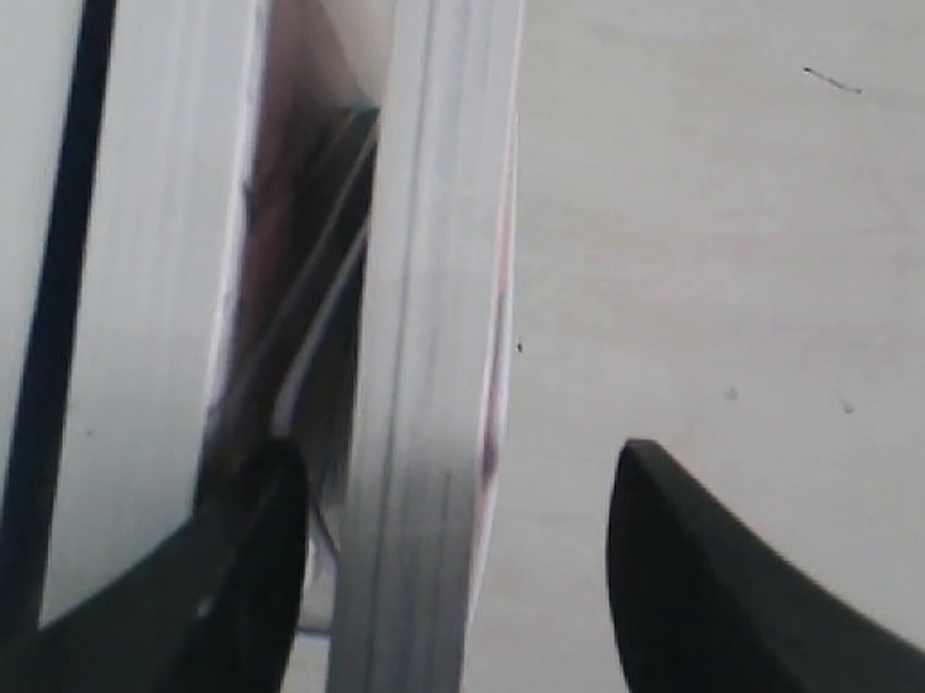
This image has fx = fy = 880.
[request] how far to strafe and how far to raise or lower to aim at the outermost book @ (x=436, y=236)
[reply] Left: 0.3 cm, up: 3.8 cm
